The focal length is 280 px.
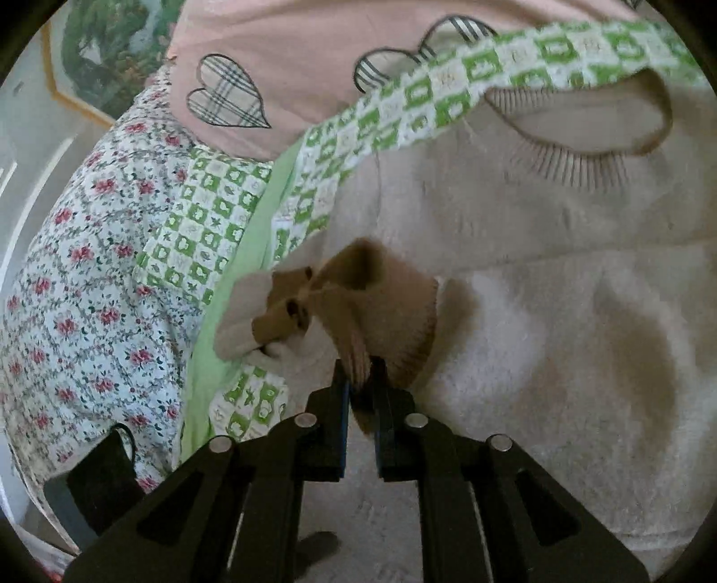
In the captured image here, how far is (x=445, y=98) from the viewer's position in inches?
7.97

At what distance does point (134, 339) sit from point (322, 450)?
0.582 meters

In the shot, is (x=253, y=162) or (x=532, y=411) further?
(x=253, y=162)

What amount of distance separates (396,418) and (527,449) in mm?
69

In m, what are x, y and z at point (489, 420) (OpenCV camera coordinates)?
(0.061, 0.056, 0.108)

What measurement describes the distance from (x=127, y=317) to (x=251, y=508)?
59.6 centimetres

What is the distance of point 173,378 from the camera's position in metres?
0.458

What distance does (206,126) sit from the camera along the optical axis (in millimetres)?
447

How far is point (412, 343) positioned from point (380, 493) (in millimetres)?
94

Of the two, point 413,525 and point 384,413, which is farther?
point 413,525

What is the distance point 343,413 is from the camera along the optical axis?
0.280 feet

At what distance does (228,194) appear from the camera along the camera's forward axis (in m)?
0.501

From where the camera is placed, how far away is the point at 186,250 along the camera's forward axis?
49.4 centimetres

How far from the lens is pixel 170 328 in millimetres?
506

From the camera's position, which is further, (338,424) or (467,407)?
(467,407)

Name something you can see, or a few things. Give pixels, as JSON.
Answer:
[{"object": "ribbed neckline", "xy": [577, 130]}, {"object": "floral cover", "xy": [89, 288]}]

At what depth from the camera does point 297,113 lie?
37.5cm

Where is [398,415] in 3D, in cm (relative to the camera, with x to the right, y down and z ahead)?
(1.3, 3.6, 8.0)
